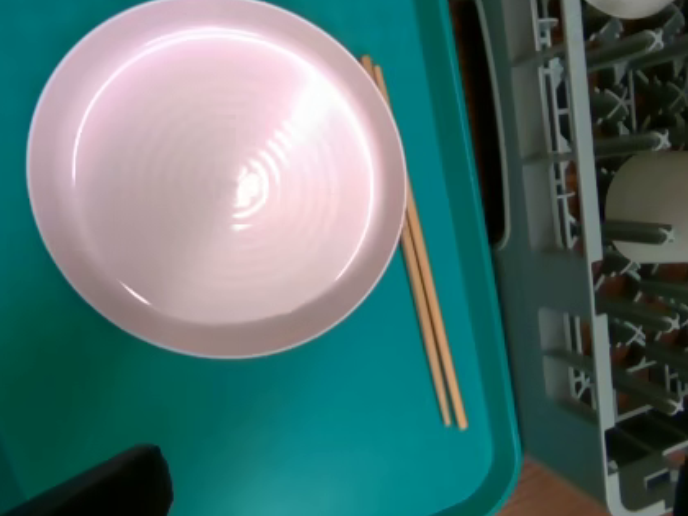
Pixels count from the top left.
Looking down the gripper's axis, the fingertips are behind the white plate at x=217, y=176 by 21 centimeters.
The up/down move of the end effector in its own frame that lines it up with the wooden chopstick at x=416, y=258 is 6 centimeters down.
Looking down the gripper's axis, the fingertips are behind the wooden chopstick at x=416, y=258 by 24 centimeters.
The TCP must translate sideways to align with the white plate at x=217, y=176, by 11 centimeters to the left.
